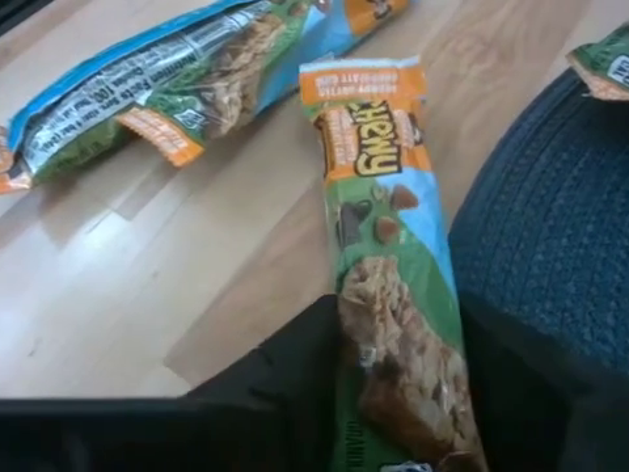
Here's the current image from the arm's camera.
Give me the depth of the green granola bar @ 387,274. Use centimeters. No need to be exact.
Roughly 10 centimeters from the viewpoint.

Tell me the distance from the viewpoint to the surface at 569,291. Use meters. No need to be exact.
It's roughly 0.11 meters from the lens.

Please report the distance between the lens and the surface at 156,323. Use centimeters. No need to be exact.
Maybe 13 centimeters.

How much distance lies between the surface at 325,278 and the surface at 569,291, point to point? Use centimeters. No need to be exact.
Best guess: 7 centimeters.

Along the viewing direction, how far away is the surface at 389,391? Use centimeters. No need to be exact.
Around 9 centimeters.

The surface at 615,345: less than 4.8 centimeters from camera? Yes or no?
No

